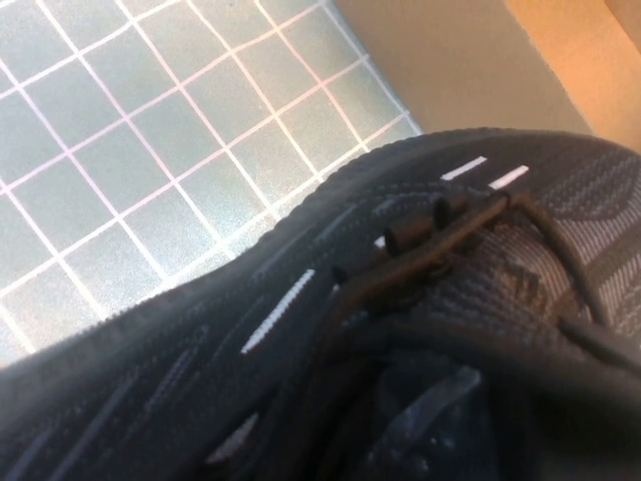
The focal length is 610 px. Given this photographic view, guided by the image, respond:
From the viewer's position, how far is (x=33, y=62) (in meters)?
0.41

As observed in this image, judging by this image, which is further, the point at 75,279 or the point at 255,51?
the point at 255,51

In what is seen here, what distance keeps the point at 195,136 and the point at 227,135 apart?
0.075 feet

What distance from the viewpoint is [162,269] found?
0.40 metres

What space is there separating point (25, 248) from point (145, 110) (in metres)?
0.12

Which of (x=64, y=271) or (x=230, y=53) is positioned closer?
(x=64, y=271)

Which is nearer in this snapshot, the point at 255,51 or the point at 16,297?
the point at 16,297

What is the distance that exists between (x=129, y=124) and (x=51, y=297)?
12.9 cm

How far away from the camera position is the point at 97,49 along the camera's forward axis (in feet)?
1.41

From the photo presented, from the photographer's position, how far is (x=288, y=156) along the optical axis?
0.45 meters

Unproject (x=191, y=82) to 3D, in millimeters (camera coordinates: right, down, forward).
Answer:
(-92, -124, 443)

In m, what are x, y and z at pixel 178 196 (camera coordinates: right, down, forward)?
(-0.096, -0.039, 0.416)

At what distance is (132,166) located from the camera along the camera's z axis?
0.41 metres

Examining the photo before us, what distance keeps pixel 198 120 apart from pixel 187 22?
0.259ft

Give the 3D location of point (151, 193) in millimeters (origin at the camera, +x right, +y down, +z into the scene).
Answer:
(-113, -40, 411)

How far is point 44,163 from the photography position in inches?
15.58

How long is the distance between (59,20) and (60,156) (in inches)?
4.08

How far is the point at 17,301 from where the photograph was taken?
367mm

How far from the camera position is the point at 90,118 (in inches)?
16.29

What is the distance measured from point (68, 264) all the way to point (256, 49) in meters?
0.21

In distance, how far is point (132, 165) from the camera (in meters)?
0.41
